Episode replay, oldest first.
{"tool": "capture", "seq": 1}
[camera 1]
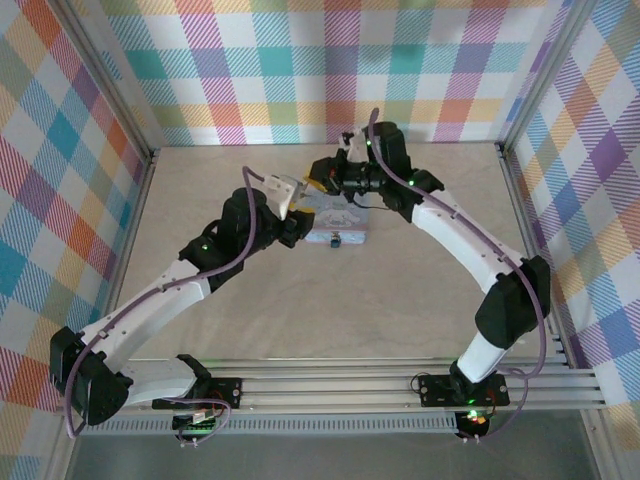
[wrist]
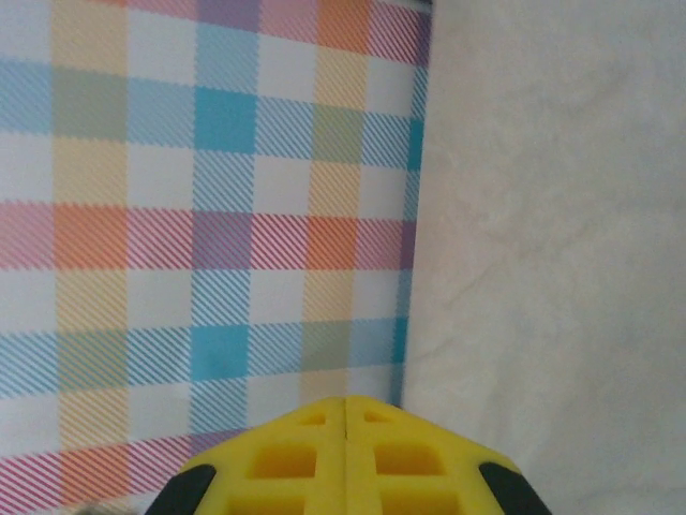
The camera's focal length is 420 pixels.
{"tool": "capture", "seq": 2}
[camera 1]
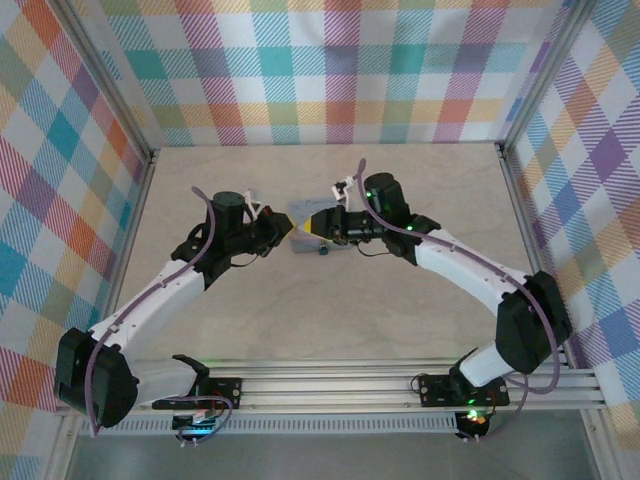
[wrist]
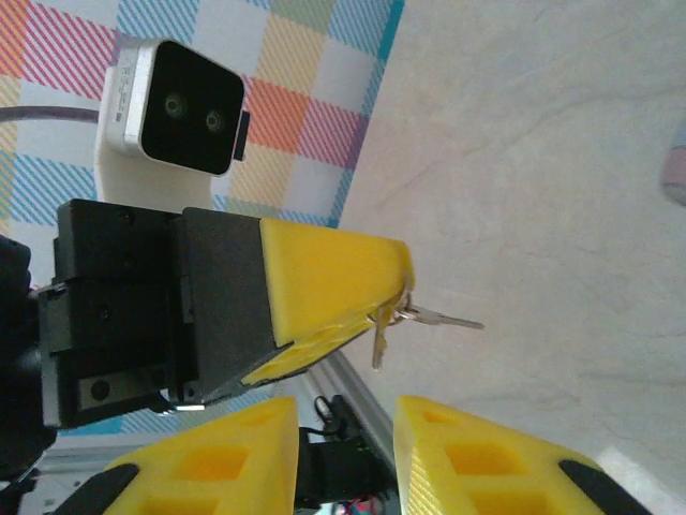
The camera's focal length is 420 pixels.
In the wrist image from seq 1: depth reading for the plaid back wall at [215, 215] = 62.4 cm.
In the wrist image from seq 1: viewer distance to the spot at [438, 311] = 61.0 cm.
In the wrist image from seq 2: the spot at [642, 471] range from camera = 24.6 cm.
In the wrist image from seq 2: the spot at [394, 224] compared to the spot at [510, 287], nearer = The spot at [510, 287].
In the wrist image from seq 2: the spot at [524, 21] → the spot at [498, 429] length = 41.1 cm.
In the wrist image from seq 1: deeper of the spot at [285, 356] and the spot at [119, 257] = The spot at [285, 356].
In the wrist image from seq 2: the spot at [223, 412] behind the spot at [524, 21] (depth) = 37.8 cm.
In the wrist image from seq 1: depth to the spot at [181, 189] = 60.3 cm.
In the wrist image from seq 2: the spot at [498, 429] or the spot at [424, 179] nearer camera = The spot at [498, 429].
